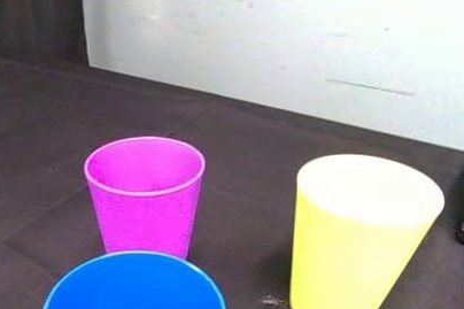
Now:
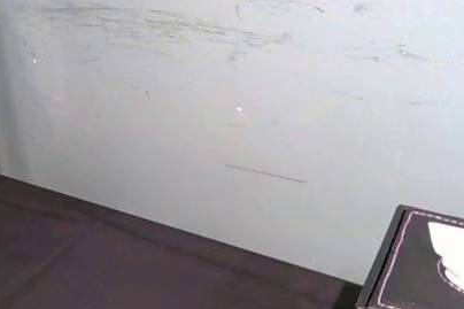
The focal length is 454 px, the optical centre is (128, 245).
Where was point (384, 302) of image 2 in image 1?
out of view
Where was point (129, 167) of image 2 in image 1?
[221, 86]
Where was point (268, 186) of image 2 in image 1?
[368, 100]
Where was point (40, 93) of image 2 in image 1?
[137, 12]
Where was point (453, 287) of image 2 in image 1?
out of view
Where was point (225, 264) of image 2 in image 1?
[345, 137]
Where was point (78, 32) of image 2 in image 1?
out of view
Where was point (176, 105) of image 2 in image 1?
[280, 16]
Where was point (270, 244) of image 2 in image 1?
hidden
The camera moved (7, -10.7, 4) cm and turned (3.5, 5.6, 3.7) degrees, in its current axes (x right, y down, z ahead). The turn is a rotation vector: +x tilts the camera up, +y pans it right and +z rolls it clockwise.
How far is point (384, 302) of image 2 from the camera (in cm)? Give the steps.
Same point in image 1: out of view, so can't triangulate
Depth by eye ≈ 23.3 cm
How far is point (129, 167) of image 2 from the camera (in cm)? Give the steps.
Same point in image 1: (221, 86)
Lens distortion: small
Corrected for the turn = (221, 86) rotated by (-3.5, -5.6, -3.7) degrees = (165, 114)
Shift in y = 114 − 167 = -53 px
Pixels from centre = 114 − 245 = -131 px
Depth = (focal length × move down − pixels from centre × move ahead) / shift = (454 × (-10.7) − (-131) × 4) / (-53) = (-4857.8 − (-524)) / (-53) = -4333.8 / (-53) = 81.8 cm
